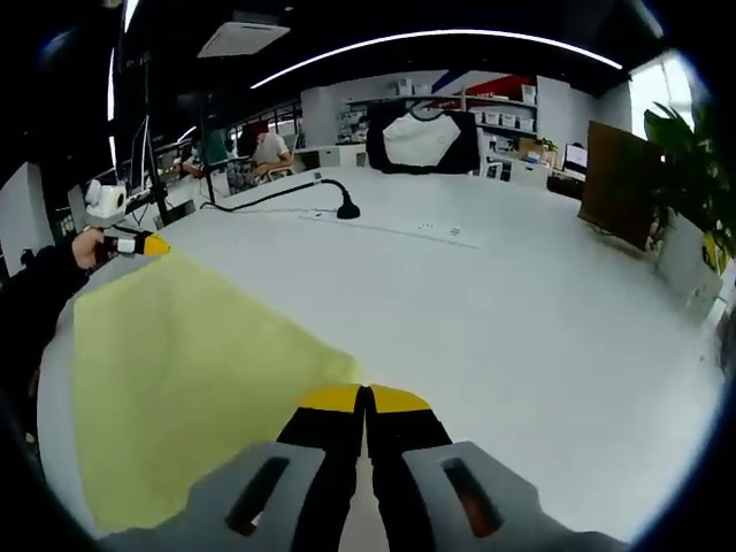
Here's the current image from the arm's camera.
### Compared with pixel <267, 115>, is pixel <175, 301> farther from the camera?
no

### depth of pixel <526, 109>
~2953 mm

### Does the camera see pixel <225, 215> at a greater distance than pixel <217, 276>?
yes

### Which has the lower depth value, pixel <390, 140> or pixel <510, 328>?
pixel <510, 328>

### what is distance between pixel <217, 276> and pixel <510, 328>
~300 mm

